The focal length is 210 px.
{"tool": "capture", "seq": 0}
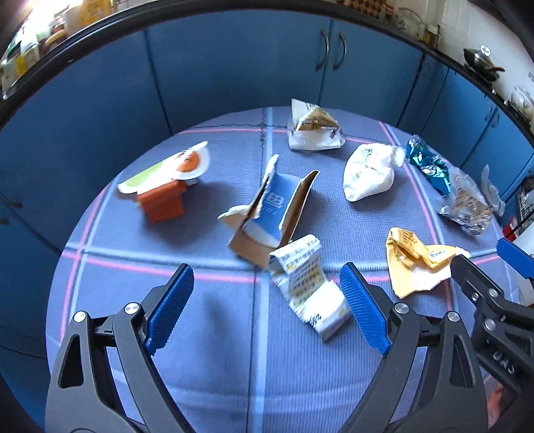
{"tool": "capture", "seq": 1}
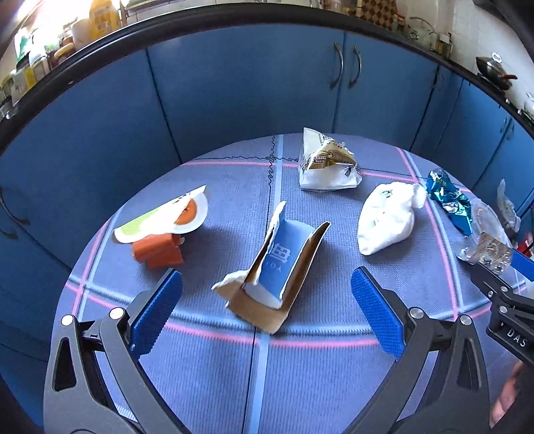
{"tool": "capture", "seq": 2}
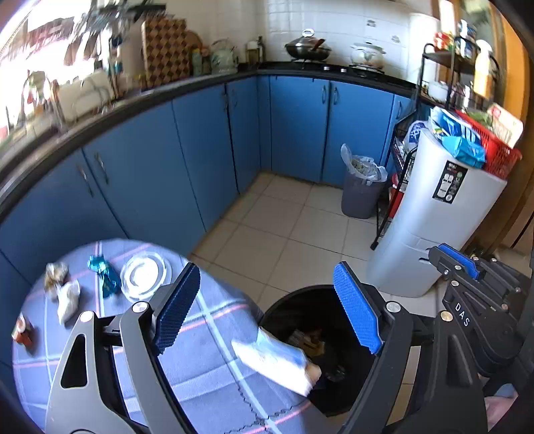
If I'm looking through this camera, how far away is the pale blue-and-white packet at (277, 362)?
Roughly 0.165 meters.
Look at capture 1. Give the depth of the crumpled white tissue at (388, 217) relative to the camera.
I'd estimate 0.139 meters.
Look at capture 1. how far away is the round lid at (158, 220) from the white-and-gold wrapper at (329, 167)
They're about 0.145 meters apart.
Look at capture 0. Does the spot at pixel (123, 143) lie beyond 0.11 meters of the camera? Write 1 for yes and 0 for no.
1
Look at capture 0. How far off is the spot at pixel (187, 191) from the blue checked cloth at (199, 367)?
Looks like 0.137 meters.
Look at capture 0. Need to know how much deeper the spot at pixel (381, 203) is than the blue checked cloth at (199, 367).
Close to 0.072 meters.
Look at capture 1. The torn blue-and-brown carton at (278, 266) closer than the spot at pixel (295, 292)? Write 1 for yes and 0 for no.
0
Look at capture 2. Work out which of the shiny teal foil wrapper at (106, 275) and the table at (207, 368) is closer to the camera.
Looks like the table.
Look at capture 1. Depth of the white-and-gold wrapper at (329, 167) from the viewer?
Maybe 0.175 meters.
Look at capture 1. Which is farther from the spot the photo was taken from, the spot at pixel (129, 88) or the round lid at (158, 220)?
I think the spot at pixel (129, 88).
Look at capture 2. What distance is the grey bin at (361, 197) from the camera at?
I'd say 1.087 meters.
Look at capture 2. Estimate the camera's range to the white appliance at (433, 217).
Maybe 0.505 meters.
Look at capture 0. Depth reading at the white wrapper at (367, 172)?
Roughly 0.160 meters from the viewpoint.
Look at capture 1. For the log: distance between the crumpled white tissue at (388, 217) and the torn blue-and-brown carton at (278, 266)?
Approximately 0.092 meters.
